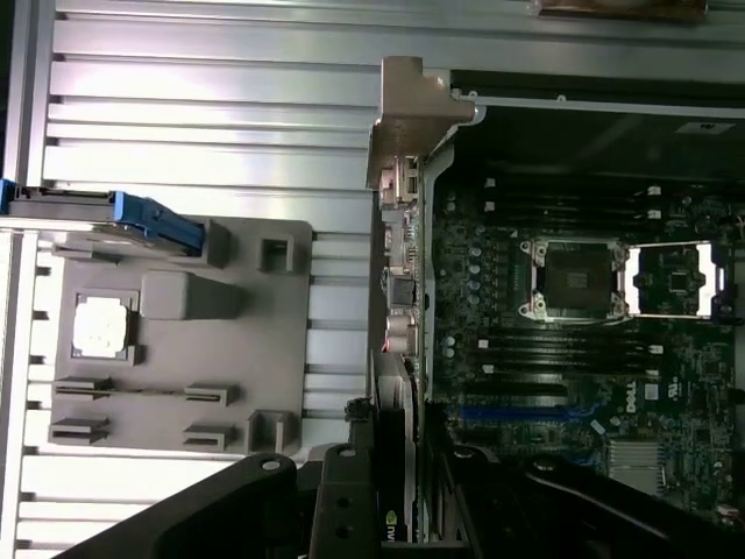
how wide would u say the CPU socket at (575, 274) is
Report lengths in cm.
8.0 cm.
